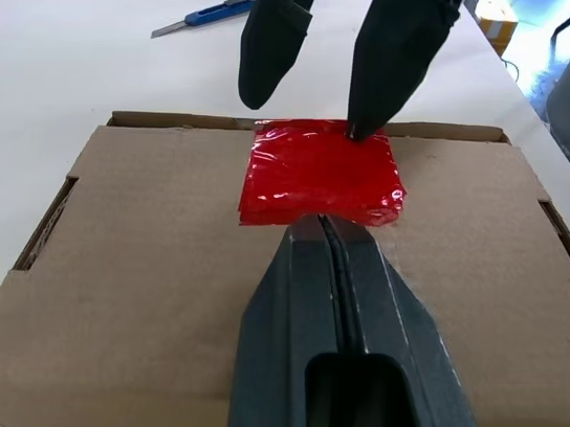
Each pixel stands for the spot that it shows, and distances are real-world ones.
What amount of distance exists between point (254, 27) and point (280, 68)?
0.73 inches

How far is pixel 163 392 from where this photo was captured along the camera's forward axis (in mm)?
81

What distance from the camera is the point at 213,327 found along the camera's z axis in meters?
0.09

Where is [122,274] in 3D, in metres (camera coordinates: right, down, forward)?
(-0.040, 0.015, 0.102)

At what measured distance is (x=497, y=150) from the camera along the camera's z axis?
133 mm

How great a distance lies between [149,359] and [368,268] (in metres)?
0.05

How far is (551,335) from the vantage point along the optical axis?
9.1cm

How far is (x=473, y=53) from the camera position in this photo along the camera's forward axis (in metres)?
0.29

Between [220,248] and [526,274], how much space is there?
7.7cm

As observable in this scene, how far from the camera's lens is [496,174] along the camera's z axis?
0.411 ft

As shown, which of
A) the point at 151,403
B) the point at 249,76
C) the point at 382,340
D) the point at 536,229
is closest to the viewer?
the point at 382,340

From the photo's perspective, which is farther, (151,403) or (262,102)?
(262,102)

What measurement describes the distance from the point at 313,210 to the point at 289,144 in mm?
29

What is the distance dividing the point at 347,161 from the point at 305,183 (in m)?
0.02

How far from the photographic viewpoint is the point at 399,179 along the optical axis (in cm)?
12.1

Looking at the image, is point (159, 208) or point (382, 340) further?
point (159, 208)

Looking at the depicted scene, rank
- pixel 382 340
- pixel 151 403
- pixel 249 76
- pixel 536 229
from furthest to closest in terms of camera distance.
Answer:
pixel 249 76
pixel 536 229
pixel 151 403
pixel 382 340

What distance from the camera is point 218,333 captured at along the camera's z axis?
9.0cm

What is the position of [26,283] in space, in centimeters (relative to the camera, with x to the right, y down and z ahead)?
(-6.3, 1.7, 10.2)

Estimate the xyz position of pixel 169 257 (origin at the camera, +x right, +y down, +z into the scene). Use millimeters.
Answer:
(-29, 11, 104)

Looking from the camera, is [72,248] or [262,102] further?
[262,102]

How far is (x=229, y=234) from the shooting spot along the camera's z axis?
0.360 ft

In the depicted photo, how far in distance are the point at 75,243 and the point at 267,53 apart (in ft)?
0.33
